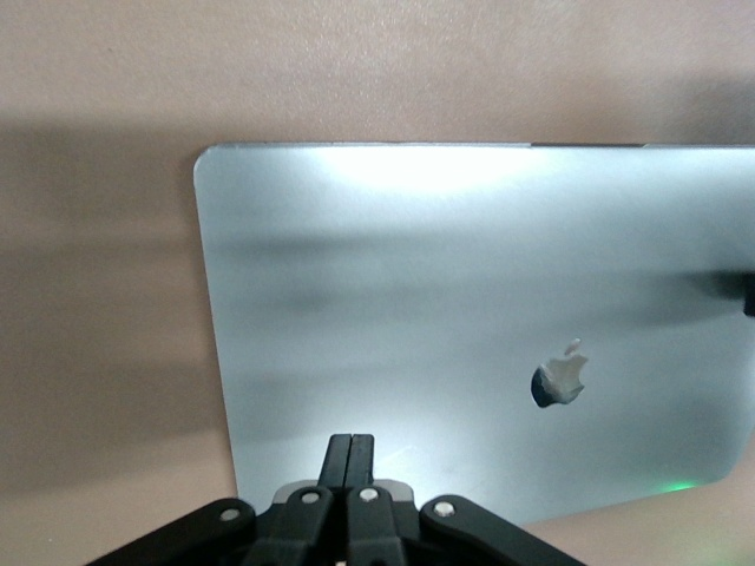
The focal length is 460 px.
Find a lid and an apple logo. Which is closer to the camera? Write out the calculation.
Lid: pixel (472, 295), depth ≈ 20.6 cm
Apple logo: pixel (558, 376), depth ≈ 23.9 cm
Comparison: 20.6 < 23.9
Closer to the camera: lid
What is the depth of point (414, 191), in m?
0.180
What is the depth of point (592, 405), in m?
0.253
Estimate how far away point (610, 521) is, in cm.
30.3
